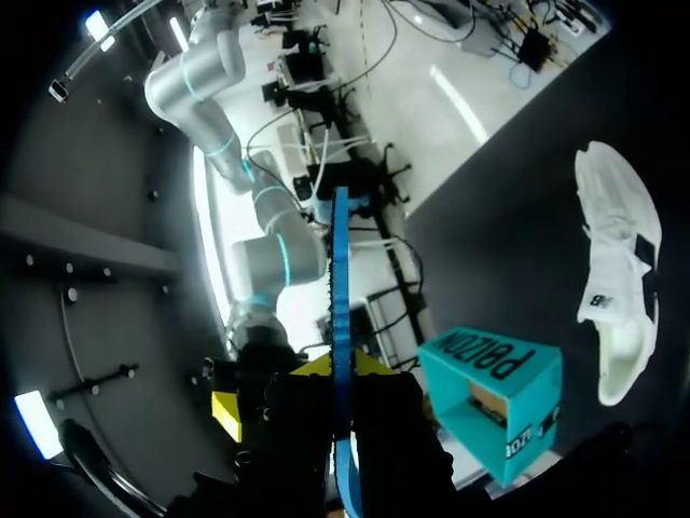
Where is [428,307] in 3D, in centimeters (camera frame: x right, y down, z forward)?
(32.0, 16.2, 84.2)

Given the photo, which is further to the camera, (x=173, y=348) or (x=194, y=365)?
(x=194, y=365)

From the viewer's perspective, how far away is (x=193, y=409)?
1.987 m

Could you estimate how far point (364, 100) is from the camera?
2238 mm

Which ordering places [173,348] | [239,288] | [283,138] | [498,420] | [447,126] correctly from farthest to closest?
[283,138] > [173,348] > [447,126] > [498,420] > [239,288]

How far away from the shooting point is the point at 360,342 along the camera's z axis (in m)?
2.630

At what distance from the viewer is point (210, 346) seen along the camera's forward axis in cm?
258.9

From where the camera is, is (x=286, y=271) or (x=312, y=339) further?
(x=312, y=339)

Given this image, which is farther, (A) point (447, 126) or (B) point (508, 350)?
(A) point (447, 126)

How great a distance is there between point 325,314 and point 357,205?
150.3 centimetres

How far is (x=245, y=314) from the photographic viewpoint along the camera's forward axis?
0.310m

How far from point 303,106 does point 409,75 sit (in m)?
1.524

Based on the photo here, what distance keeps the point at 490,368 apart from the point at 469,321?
25.2 cm

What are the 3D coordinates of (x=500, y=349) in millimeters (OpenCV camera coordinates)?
(328, 178, 381)

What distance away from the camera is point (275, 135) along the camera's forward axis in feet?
10.576

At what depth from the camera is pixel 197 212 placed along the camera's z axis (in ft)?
8.759

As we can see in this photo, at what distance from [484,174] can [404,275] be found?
283.9 cm

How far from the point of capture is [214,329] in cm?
262.9

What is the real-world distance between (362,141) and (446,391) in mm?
2948

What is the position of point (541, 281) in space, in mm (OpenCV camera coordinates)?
(343, 27, 291)

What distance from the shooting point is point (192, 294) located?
2.603 m

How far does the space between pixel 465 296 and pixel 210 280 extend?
2.953 m

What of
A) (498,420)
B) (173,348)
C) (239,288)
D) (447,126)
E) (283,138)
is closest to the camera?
(239,288)
